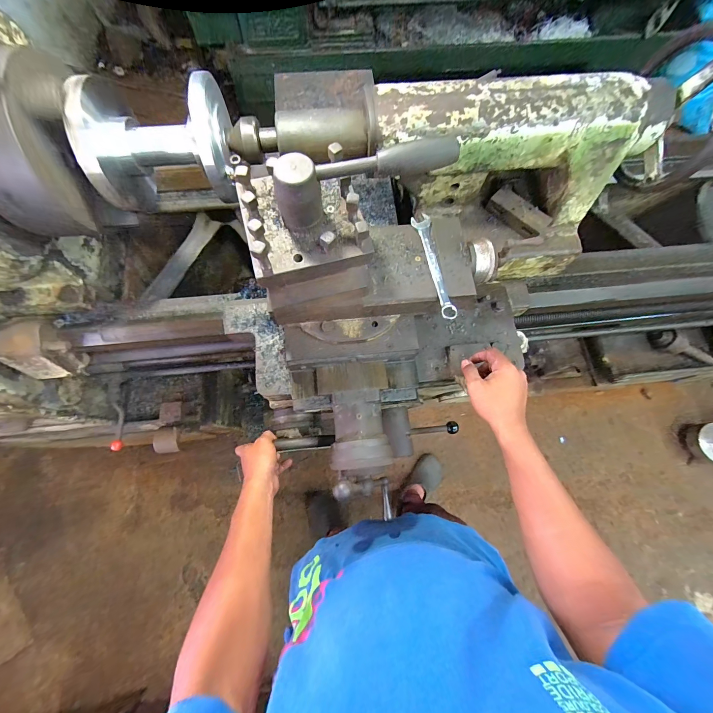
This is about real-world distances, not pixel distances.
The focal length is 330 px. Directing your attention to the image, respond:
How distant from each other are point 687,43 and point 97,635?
236.5 centimetres

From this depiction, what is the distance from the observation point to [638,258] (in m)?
0.709

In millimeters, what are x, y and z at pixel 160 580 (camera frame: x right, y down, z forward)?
(-792, 903, 1317)

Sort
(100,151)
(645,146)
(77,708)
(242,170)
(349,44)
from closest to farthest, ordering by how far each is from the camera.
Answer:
(242,170) → (100,151) → (645,146) → (77,708) → (349,44)

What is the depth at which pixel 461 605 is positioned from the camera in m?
0.331

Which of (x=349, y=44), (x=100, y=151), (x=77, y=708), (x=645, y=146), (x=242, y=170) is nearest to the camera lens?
(x=242, y=170)

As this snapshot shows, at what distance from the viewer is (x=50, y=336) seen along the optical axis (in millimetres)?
585

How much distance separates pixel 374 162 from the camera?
0.321 m

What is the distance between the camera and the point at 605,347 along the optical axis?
110.8 centimetres

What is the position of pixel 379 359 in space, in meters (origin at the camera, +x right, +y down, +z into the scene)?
(0.039, 0.005, 0.552)

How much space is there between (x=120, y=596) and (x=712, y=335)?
2.366 metres

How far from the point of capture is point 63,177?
1.405 ft

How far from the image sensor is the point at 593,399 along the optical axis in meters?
1.611

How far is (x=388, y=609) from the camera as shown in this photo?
32.1cm

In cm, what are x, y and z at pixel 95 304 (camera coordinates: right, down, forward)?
(-53.4, -10.7, 65.7)

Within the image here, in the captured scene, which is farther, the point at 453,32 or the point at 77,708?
the point at 453,32

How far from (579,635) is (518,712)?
228mm

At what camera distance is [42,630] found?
4.570 feet

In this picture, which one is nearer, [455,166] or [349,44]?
[455,166]

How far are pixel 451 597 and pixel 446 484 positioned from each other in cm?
121.3

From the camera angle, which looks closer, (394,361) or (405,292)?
(405,292)

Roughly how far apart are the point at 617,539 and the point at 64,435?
2091mm

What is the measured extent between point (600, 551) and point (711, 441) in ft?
4.900
